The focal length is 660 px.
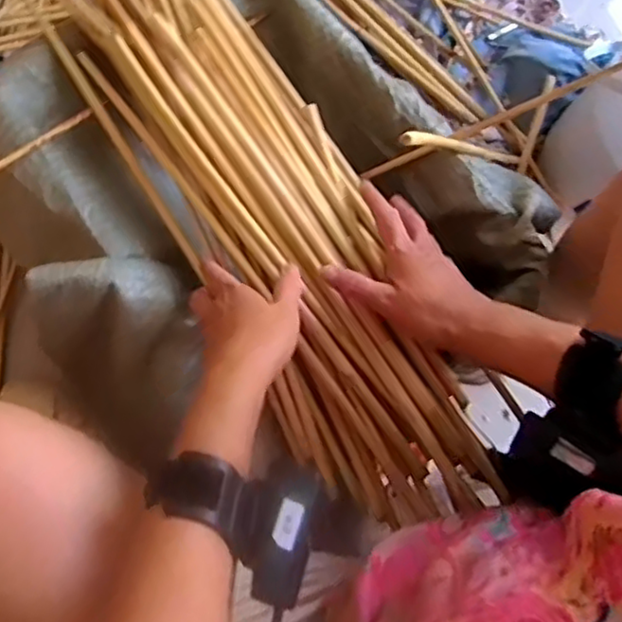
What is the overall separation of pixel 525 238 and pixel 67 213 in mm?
425

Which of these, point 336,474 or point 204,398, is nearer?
point 204,398

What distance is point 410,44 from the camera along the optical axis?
944mm

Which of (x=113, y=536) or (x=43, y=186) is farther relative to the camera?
(x=43, y=186)

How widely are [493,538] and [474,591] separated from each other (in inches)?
2.28

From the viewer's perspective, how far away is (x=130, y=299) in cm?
56.0

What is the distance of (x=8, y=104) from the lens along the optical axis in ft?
2.909

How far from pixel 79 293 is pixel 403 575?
1.053ft

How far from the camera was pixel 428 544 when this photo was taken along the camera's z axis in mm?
479

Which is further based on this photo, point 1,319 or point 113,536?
point 1,319

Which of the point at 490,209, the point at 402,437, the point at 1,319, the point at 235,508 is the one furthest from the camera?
the point at 1,319

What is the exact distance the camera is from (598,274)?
60.0 centimetres

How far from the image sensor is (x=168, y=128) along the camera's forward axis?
579 millimetres

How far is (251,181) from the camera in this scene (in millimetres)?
569

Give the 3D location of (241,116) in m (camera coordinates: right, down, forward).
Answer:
(-0.064, -0.179, 0.582)

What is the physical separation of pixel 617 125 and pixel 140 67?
1.667 feet

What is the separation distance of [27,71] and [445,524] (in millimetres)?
808

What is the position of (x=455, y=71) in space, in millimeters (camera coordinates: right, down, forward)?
(213, -357, 957)

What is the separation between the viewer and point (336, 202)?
0.588m

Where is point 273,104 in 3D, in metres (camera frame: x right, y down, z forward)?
(-0.036, -0.195, 0.598)

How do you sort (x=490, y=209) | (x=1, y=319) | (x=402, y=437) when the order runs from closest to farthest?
(x=402, y=437) < (x=490, y=209) < (x=1, y=319)

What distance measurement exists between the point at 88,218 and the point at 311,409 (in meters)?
0.264

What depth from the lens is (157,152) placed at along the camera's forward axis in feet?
1.948
